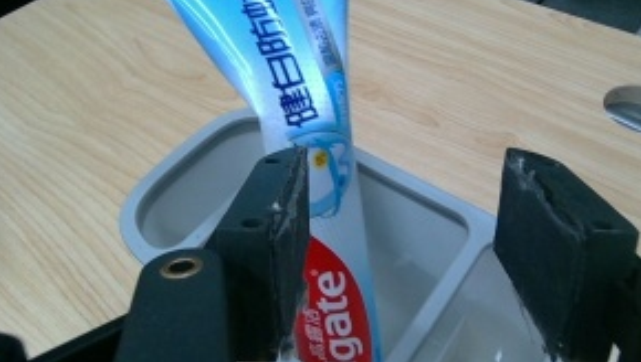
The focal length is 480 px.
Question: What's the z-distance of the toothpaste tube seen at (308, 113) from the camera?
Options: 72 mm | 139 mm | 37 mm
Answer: 139 mm

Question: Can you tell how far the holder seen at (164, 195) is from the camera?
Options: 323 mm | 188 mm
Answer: 188 mm

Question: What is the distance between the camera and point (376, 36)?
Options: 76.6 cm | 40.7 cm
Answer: 40.7 cm

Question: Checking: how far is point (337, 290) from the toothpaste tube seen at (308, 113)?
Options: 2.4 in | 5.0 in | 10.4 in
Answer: 2.4 in

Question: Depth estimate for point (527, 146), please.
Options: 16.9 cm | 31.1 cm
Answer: 31.1 cm

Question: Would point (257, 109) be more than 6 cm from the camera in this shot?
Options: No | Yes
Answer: Yes

